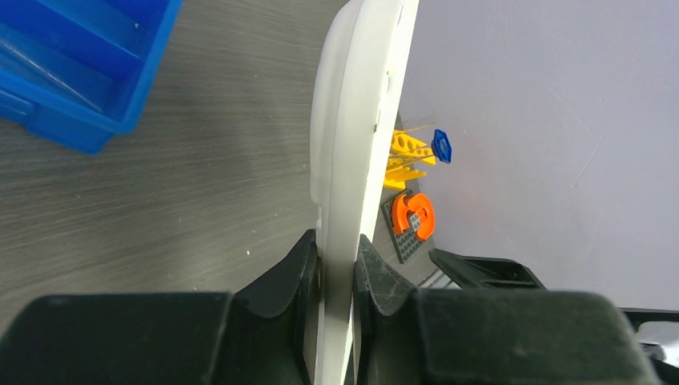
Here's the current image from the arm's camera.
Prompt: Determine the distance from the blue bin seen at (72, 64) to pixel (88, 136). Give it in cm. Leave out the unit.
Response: 9.1

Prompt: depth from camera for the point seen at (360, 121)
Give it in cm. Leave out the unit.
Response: 8.5

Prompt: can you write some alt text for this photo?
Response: a black robot gripper holds a long white object above a wooden-looking surface, with a blue bin and some colourful plastic pieces nearby.

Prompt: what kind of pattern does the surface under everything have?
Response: a greyish-brown wood grain

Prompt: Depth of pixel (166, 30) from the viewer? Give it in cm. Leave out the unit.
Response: 32.5

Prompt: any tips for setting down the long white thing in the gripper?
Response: lower it slowly onto a clear patch of the surface and open the jaws only once it's resting steadily.

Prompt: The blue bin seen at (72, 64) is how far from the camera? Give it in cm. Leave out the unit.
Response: 33.0

